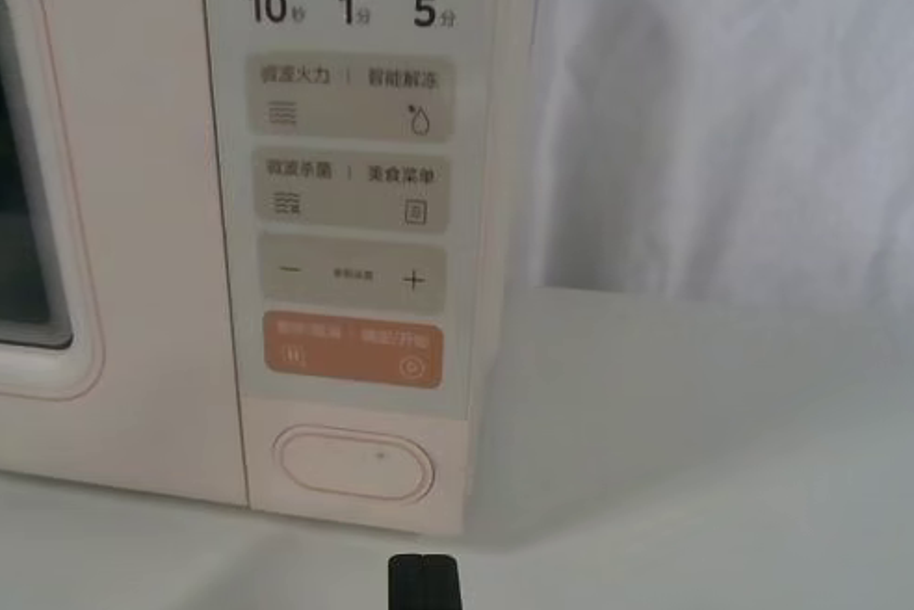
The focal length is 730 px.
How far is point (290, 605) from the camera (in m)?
0.26
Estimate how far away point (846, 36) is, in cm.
46.9
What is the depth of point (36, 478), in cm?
31.0
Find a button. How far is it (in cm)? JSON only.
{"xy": [326, 460], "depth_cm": 25.9}
